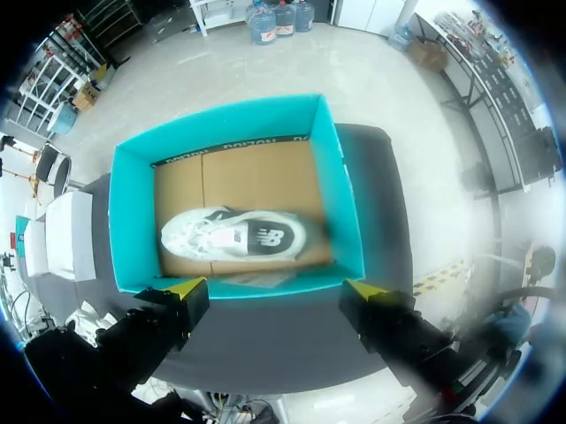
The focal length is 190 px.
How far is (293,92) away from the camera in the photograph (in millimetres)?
424

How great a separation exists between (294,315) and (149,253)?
34.9cm

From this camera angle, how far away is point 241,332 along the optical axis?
0.359 meters

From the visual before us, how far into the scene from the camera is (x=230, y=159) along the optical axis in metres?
0.396

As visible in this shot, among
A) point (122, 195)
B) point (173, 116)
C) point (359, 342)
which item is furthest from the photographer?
point (173, 116)

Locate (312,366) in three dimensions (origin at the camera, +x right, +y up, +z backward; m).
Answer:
(0.088, -0.382, -0.343)

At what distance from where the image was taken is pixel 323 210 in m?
0.378

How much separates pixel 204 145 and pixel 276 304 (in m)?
0.373

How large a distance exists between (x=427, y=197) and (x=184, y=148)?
0.635 metres

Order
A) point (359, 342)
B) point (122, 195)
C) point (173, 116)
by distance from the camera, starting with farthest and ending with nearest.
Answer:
point (173, 116), point (359, 342), point (122, 195)

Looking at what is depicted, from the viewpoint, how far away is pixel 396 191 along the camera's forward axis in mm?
382

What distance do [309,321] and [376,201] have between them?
0.306 metres

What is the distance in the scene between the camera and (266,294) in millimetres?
219

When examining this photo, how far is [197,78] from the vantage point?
1.446 ft

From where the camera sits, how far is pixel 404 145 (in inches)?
16.15

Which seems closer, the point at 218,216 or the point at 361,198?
the point at 218,216

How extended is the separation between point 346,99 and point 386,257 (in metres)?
0.425

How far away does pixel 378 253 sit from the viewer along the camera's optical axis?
1.210ft

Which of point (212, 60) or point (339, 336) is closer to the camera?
point (339, 336)

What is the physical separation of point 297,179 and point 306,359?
43.0 cm

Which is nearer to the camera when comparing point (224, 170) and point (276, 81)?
point (224, 170)

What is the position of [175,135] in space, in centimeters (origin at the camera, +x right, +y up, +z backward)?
(-19.3, 14.7, -29.5)

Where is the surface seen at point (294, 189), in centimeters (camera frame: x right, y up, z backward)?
(3.5, 4.9, -38.4)
